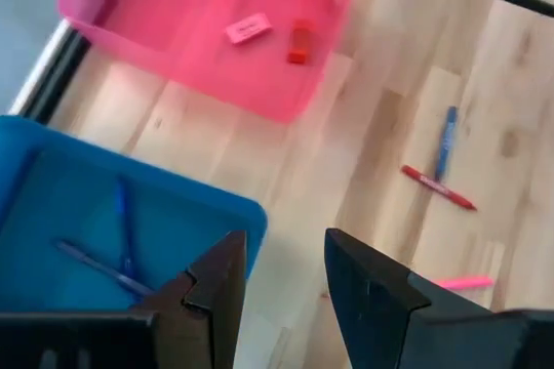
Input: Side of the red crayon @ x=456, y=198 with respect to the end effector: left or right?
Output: Right.
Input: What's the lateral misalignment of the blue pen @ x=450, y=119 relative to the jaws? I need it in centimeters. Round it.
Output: Roughly 20 centimeters to the right for the blue pen @ x=450, y=119.
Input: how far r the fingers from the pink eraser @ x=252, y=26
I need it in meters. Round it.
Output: That's about 0.33 meters.
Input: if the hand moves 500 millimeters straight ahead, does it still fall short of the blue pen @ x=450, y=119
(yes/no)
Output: No
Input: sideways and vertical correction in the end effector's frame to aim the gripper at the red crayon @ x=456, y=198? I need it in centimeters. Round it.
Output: The in-plane displacement from the gripper axis to the red crayon @ x=456, y=198 amounts to 20 centimeters to the right and 7 centimeters down.
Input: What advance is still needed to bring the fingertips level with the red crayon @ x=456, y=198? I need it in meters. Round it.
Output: 0.23 meters along the approach axis.
